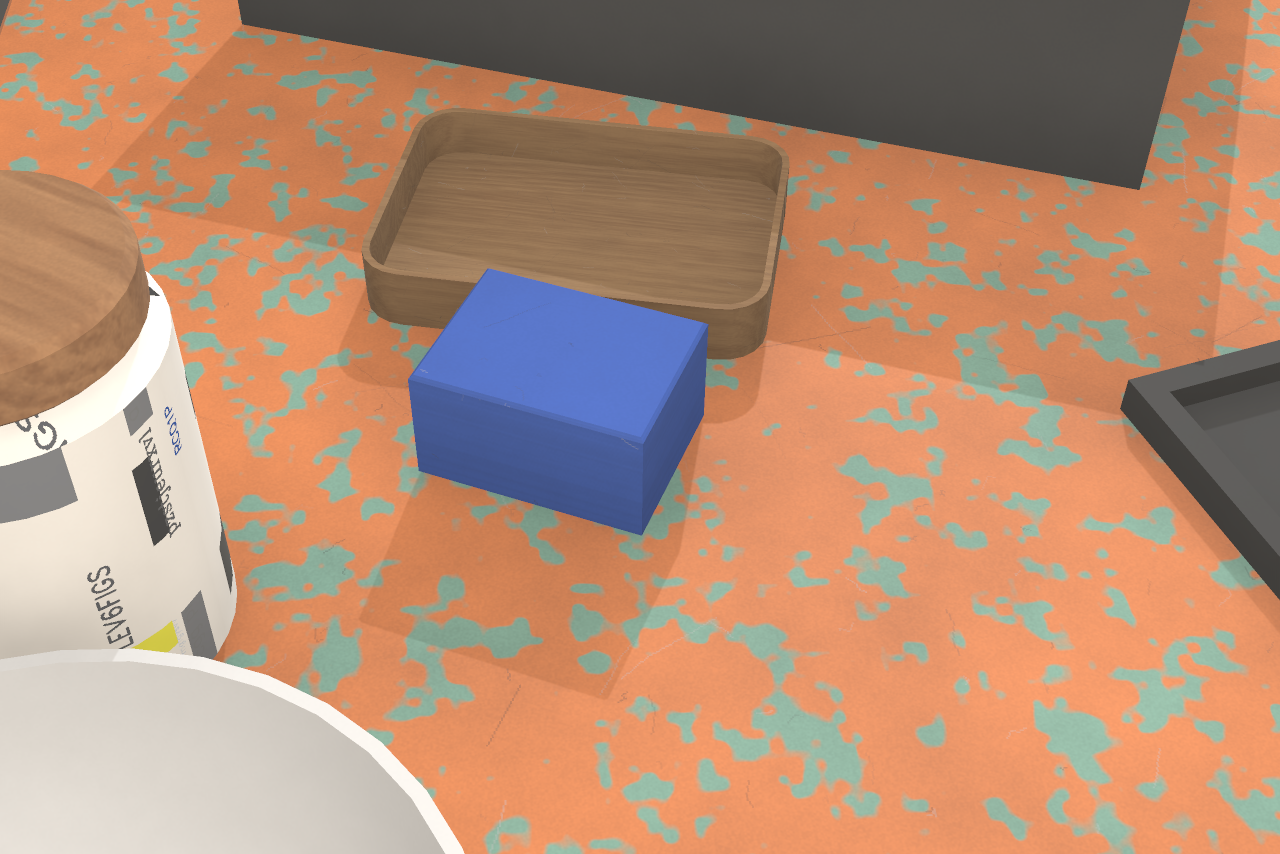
How far off is point column 784, row 186 from whoever took this picture?
47.1 centimetres
Please compute the straight-line distance between point column 56, row 635 and the tray at pixel column 582, row 219.
21.1 centimetres
How far from the camera would you say the tray at pixel column 582, row 219 is?
48.3 centimetres
Check which of the block at pixel column 560, row 399 and point column 732, row 89 is farther from the camera.
point column 732, row 89
Estimate the distance from the camera to point column 425, row 663.
37.0 centimetres
